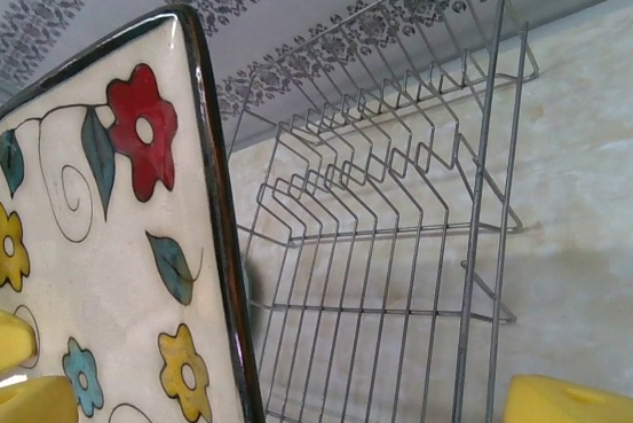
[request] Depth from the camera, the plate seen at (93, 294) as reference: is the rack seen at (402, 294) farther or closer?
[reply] farther
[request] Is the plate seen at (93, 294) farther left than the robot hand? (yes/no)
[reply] yes
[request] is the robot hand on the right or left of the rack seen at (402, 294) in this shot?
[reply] left
